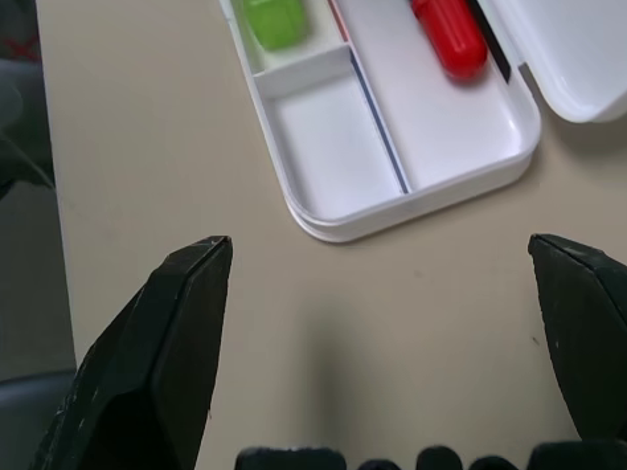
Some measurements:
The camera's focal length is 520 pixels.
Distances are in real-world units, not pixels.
Distance from point x=281, y=188 to point x=277, y=58? A rough figure will do.
About 5 centimetres.
Distance from point x=173, y=93 to point x=125, y=192? A rough figure will do.
About 4 centimetres.
Distance from point x=4, y=340 to point x=74, y=52? A rough figure will do.
About 97 centimetres.
What distance separates point x=173, y=93 from the camera? A rough figure will do.
About 20 centimetres.
i need the depth for point x=357, y=433
A rough figure will do.
About 15 centimetres.
